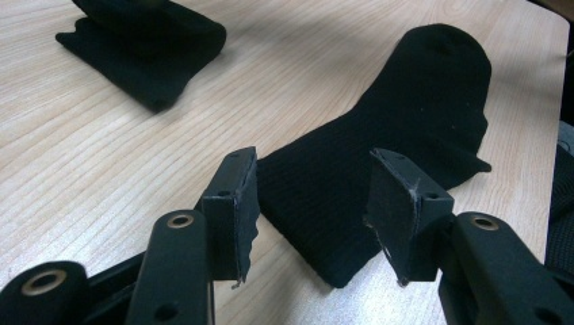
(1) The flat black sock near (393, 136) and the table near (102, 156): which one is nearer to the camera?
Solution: the table
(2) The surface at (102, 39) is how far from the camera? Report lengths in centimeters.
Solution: 17.6 cm
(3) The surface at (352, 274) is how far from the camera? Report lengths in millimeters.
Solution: 128 mm
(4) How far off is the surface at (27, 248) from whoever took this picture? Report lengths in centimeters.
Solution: 11.5 cm
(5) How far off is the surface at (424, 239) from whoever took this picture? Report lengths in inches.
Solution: 2.7 in
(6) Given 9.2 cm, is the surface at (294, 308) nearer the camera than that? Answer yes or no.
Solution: no
